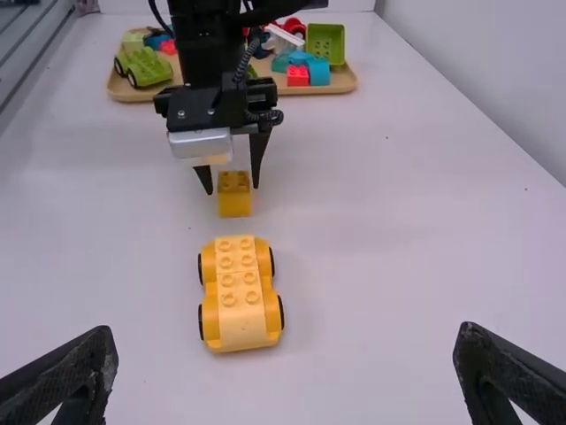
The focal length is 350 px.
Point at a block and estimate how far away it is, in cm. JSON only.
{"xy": [235, 194], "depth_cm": 33.9}
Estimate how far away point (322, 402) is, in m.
0.235
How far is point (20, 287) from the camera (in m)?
0.282
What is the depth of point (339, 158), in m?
0.424
